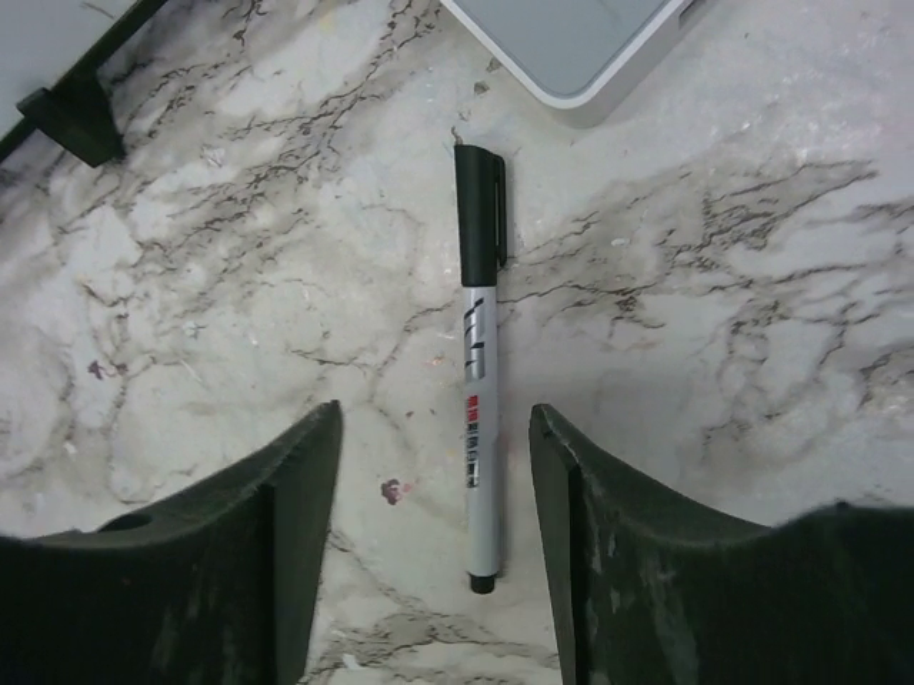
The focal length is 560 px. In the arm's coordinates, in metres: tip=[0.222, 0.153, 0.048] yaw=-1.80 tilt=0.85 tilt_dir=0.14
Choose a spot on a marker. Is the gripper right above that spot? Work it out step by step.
Marker: pixel (480, 170)
Going straight down, the gripper lands at: (476, 401)
Error right in the image ≈ 0.004 m
Error up in the image ≈ 0.069 m
Image right, in the arm's axes = (cos(yaw), sin(yaw)) = (cos(-1.80), sin(-1.80)) = (-0.227, -0.974)
Image up, in the arm's axes = (-sin(yaw), cos(yaw)) = (0.974, -0.227)
Move = error right × image right + error up × image up = 0.004 × (-0.227, -0.974) + 0.069 × (0.974, -0.227) = (0.066, -0.020) m
Target = tip + move = (0.222, 0.153) + (0.066, -0.020) = (0.288, 0.133) m
Length of the move = √(0.066² + (-0.020)²) = 0.069 m
Lined up (within 0.02 m)? 0.069 ≥ 0.02, so no
